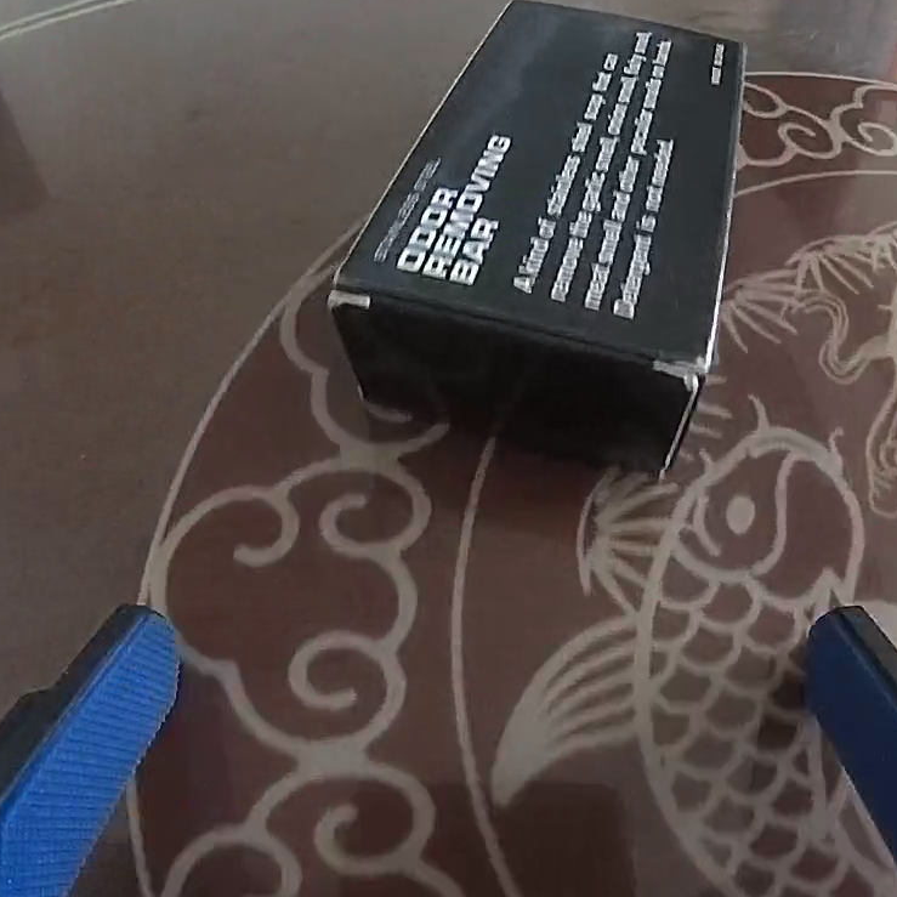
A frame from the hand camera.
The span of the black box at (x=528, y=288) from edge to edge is 2.2 inches.
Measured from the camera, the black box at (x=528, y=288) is 4.3 inches away.
